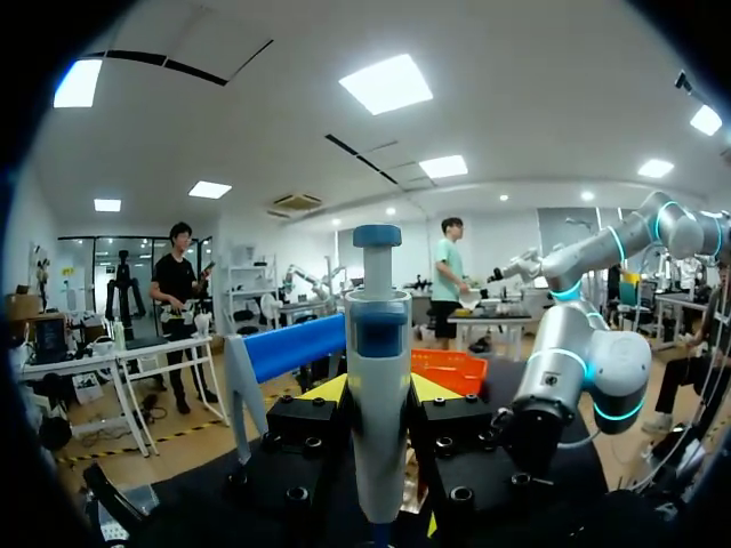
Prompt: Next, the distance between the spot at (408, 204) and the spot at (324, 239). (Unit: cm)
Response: The distance from the spot at (408, 204) to the spot at (324, 239) is 279.9cm.

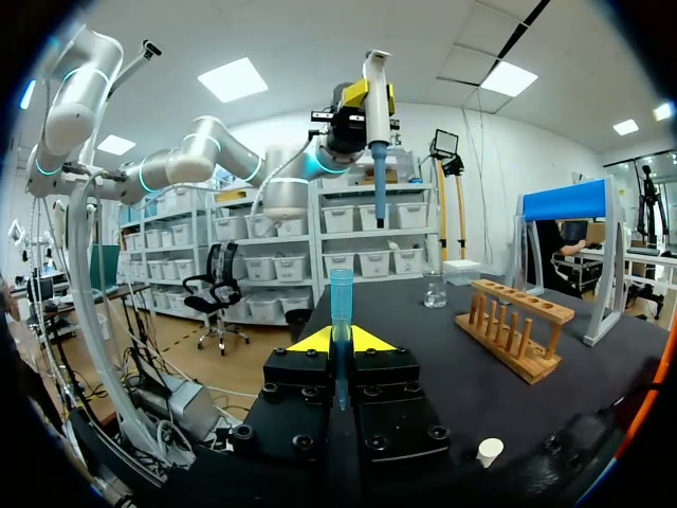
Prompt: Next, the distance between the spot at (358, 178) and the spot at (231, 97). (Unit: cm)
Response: The distance from the spot at (358, 178) to the spot at (231, 97) is 177.7cm.

